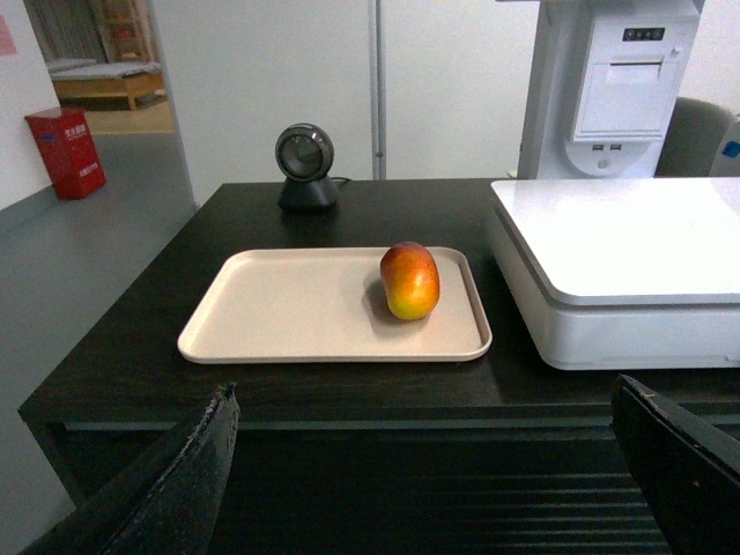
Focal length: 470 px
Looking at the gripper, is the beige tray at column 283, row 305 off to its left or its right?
left

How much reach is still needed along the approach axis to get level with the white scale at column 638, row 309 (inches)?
approximately 9.2 inches

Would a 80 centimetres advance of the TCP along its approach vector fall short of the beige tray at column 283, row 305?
no

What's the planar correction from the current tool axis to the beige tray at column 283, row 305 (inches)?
left: 4.5 inches / down: 8.2 inches

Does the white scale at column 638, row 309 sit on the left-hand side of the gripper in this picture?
no

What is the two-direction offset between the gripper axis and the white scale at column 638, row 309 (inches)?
right: 7.8 inches / down: 5.2 inches

